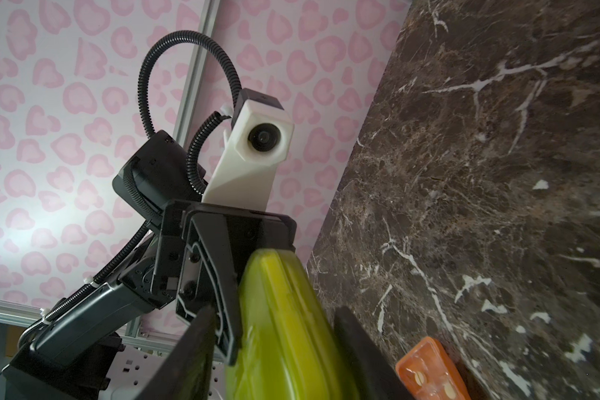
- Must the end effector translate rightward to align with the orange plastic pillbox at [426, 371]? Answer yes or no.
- Yes
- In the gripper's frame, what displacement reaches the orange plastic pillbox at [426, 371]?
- Right: 159 mm, down: 194 mm, forward: 86 mm
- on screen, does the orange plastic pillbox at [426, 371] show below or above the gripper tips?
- Below
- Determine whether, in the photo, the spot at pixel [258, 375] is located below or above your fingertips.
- Below
